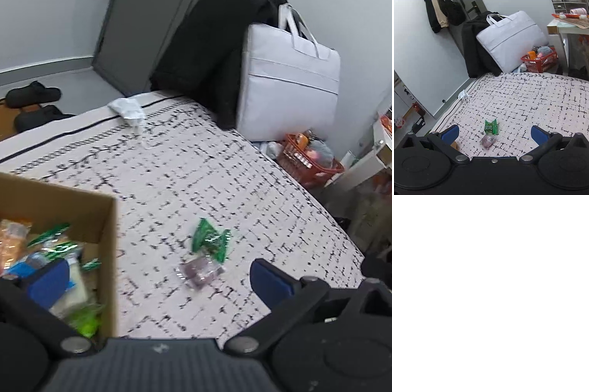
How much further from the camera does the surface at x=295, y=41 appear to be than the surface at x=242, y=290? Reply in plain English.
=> 226 millimetres.
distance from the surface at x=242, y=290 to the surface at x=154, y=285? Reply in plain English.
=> I get 135 millimetres.
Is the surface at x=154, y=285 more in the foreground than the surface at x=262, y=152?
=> yes
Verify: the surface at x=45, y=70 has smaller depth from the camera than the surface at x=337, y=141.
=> no
